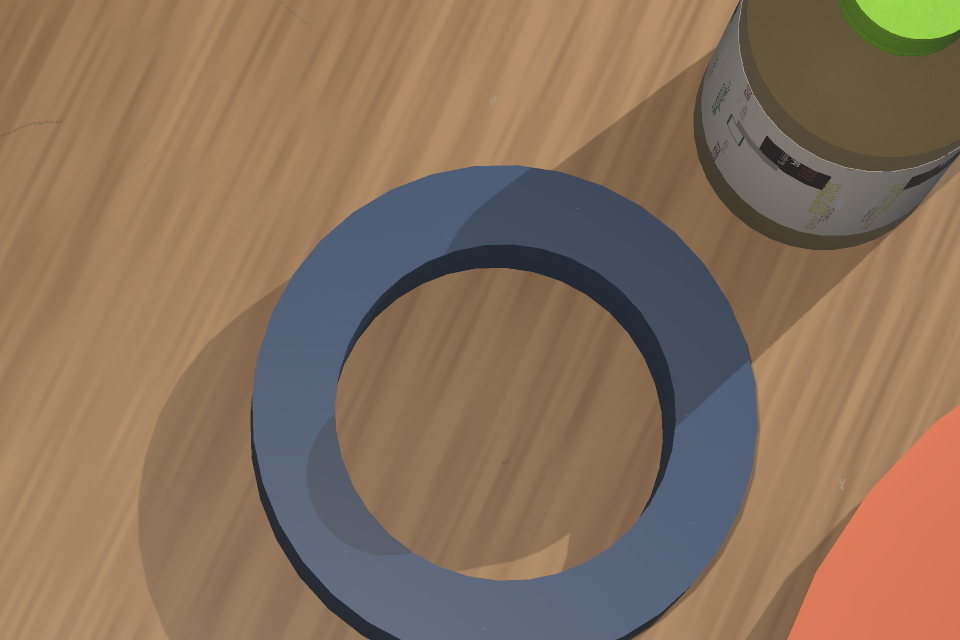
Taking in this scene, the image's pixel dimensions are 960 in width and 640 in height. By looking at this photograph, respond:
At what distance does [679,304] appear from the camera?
0.878m

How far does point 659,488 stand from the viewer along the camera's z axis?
2.852 feet

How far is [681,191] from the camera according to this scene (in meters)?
0.909

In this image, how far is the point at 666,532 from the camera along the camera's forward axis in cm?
86.7

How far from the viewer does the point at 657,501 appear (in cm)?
86.9

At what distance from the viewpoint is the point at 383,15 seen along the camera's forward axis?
35.90 inches

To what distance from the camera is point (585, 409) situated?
2.940 feet

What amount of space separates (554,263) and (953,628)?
0.122 m

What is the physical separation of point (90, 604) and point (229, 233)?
0.091m

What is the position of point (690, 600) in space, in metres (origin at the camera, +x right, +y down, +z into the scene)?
(0.048, 0.064, 0.889)

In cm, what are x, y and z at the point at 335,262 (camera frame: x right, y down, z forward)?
(-3.2, -1.3, 87.4)

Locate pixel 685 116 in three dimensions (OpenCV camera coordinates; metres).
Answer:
(0.048, -0.047, 0.912)

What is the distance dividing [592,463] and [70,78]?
0.149 metres

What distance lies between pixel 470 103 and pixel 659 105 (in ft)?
0.145

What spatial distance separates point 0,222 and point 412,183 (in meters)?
0.096

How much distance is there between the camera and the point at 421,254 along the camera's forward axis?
0.876 metres

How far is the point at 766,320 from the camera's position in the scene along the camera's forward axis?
2.965 feet

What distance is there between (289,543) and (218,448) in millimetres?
36
